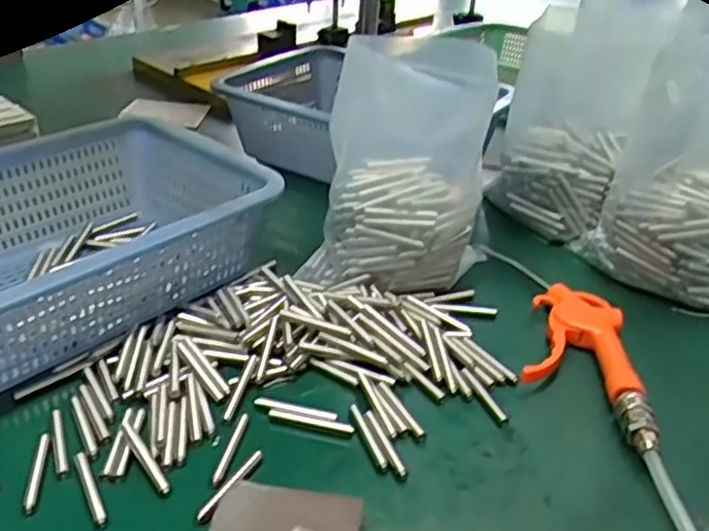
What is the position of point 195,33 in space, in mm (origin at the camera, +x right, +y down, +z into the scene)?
(-281, -410, 1269)

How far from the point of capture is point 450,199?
587mm

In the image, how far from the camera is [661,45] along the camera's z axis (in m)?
0.556

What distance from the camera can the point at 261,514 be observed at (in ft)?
1.295

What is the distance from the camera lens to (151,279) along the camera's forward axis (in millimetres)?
576

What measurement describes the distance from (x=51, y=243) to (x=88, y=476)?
306mm

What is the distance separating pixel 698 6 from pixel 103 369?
712 mm

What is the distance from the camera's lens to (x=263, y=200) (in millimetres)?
588

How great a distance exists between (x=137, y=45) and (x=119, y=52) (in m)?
0.034

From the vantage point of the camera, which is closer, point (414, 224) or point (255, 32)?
point (414, 224)

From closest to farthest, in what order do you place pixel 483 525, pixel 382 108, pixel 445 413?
pixel 483 525
pixel 445 413
pixel 382 108

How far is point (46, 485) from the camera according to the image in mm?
435

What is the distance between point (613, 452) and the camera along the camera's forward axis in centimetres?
46.3

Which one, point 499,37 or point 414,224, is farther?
point 499,37

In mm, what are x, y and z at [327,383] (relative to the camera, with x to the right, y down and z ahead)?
(-20, 87, 528)

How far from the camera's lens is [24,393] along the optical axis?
510 millimetres

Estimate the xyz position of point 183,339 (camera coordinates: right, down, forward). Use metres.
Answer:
(-0.128, 0.056, 0.541)

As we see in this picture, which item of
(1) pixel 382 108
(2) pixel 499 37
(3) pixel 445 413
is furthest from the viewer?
(2) pixel 499 37

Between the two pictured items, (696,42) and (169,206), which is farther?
(169,206)

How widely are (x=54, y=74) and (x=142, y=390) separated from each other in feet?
2.918

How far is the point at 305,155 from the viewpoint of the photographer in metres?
0.809

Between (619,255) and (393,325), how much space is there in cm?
22.8

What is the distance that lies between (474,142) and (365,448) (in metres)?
0.290
